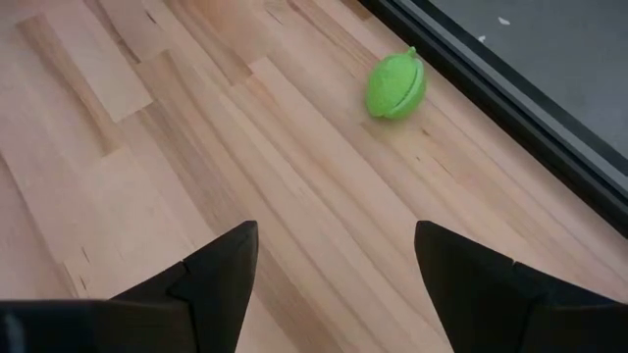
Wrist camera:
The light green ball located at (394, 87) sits 28.0cm from the camera.
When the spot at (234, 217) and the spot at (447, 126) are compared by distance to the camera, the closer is the spot at (234, 217).
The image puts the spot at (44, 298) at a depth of 24.1cm.
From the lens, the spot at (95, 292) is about 24.3cm away.
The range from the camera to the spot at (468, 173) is 29.1cm.
